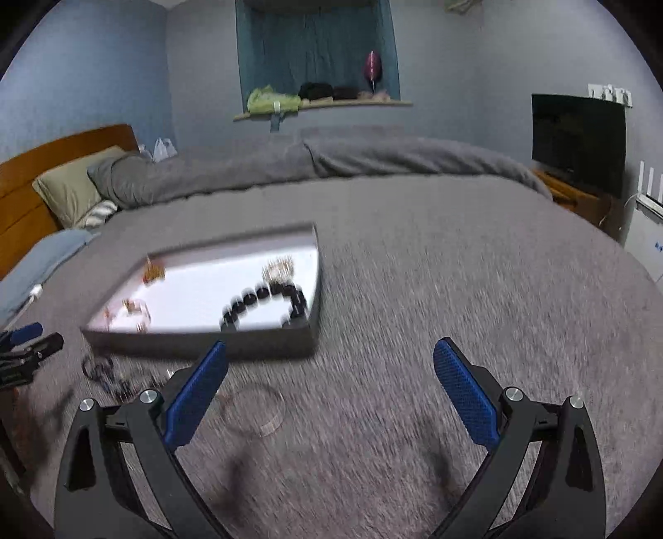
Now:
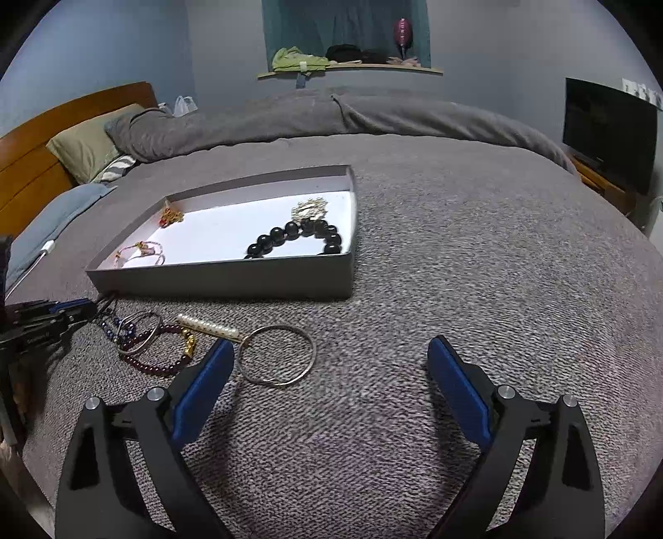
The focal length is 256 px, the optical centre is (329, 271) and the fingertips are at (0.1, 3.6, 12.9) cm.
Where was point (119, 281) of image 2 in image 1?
[110, 340]
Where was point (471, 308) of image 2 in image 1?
[423, 357]
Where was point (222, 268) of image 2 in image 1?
[202, 335]
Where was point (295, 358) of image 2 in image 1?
[268, 412]
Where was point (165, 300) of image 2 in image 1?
[152, 358]
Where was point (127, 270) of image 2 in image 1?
[118, 334]
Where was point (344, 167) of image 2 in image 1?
[310, 225]
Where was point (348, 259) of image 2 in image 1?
[310, 325]
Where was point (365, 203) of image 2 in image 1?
[330, 259]
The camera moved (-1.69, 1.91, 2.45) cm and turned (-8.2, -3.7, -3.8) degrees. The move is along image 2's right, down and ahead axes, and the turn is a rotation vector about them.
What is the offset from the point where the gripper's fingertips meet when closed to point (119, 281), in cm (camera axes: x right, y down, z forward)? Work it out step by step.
Match in image 1: (110, 340)
Lens distortion: too large to triangulate
Depth by eye ≈ 18.3 cm
Right of the camera ≈ -20.0 cm
Down from the camera ≈ 0.9 cm
Offset = (right, down, depth) - fingertips = (-20.0, 0.9, 18.3) - (0.1, 3.6, 12.9) = (-20.1, -2.7, 5.4) cm
Between the fingers? no
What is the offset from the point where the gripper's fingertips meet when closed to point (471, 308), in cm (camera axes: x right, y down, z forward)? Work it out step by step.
Match in image 1: (423, 357)
Lens distortion: too large to triangulate
Depth by eye ≈ 14.7 cm
Right of the camera ≈ 9.3 cm
Down from the camera ≈ 2.4 cm
Offset = (right, down, depth) - fingertips = (9.3, 2.4, 14.7) - (0.1, 3.6, 12.9) = (9.2, -1.2, 1.8) cm
Between the fingers? no
